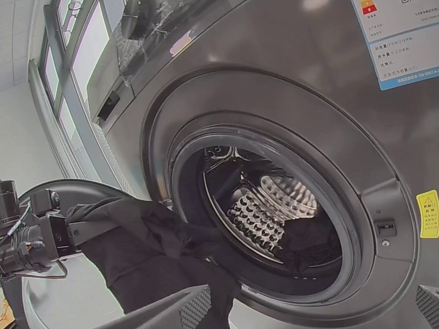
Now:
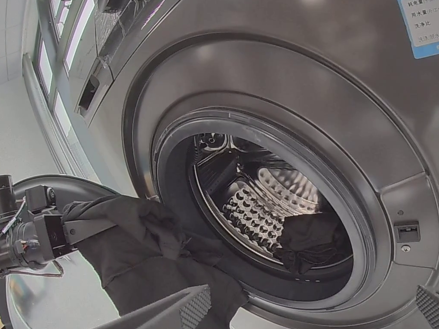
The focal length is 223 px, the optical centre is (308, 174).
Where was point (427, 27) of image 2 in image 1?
[390, 66]
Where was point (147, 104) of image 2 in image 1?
[165, 119]
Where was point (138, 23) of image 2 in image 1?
[159, 51]
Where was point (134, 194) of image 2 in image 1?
[148, 198]
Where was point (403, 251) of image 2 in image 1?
[383, 246]
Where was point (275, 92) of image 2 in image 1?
[275, 114]
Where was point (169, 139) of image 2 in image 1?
[184, 150]
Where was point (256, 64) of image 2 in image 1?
[259, 92]
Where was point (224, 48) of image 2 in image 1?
[234, 78]
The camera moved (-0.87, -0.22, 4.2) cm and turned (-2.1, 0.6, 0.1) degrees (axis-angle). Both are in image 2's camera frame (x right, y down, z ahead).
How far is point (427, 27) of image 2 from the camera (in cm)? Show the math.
Match in image 1: (390, 66)
Lens distortion: too large to triangulate
Depth by eye ≈ 10.3 cm
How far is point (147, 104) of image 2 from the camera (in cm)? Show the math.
Match in image 1: (165, 119)
Lens distortion: too large to triangulate
Depth by eye ≈ 22.2 cm
